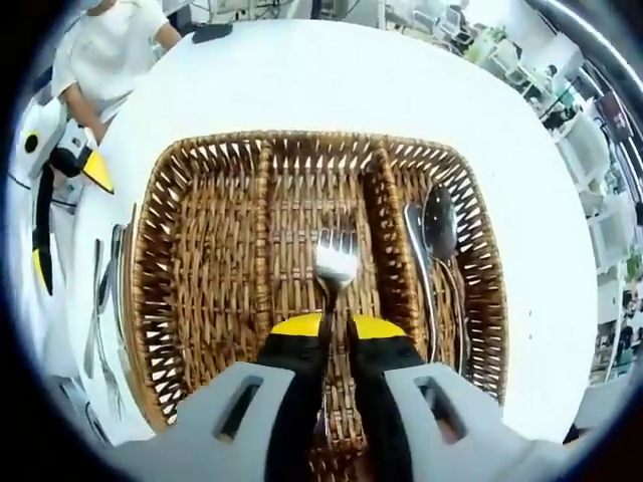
Prompt: Which one is less deep in the scene, point column 159, row 250 or point column 432, row 86? Reply in plain English.
Response: I'd say point column 159, row 250.

Prompt: Which one is less deep in the scene, point column 294, row 256 or point column 401, row 347? Reply in plain English.
Response: I'd say point column 401, row 347.

Prompt: Which one is less deep in the scene, point column 237, row 356 or point column 433, row 152? Reply in plain English.
Response: I'd say point column 237, row 356.

Prompt: So how far away from us is point column 349, row 287 in this picture? Reply in plain English.
Response: 14.6 cm.

Prompt: Please compute the straight-line distance between point column 433, row 152 and point column 294, row 256. Reply in plain English.
Response: Looks like 14.3 cm.

Prompt: How far apart, point to point, are point column 159, row 250 and point column 349, row 287? Reply in plain English.
Response: Looks like 14.3 cm.

